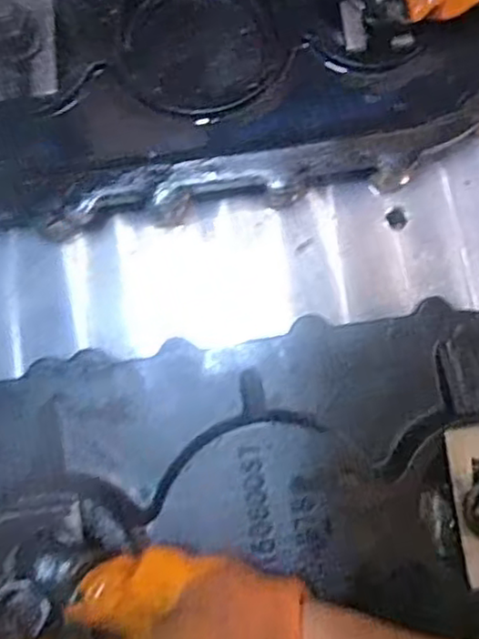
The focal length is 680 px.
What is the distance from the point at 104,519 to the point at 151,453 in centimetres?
4.0

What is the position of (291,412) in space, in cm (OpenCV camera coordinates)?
(2.8, 4.8, 35.7)

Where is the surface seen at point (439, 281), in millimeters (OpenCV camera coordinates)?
(124, -23, 412)

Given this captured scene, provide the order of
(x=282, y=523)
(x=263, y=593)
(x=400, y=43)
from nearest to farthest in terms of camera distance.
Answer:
(x=263, y=593) → (x=282, y=523) → (x=400, y=43)

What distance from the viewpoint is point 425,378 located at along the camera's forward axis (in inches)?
14.08

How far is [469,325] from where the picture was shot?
1.186ft

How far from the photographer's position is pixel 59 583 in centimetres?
29.8

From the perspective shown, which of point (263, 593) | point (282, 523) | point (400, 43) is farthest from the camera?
point (400, 43)

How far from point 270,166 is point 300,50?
2.99 inches

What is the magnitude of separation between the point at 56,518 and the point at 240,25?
29.7 centimetres

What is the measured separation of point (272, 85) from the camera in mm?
399

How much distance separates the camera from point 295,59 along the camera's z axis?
1.300ft

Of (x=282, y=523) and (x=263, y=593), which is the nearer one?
(x=263, y=593)

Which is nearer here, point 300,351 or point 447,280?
point 300,351

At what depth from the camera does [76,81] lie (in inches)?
15.65

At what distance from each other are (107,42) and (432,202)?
223mm

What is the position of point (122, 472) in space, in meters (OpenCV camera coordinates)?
(-0.058, 0.076, 0.352)

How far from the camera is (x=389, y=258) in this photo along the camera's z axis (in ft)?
1.36

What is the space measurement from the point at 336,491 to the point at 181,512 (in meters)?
0.08

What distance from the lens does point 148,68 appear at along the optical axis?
406mm

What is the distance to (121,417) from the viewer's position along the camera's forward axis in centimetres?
36.3

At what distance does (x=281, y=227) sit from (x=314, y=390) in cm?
11.4
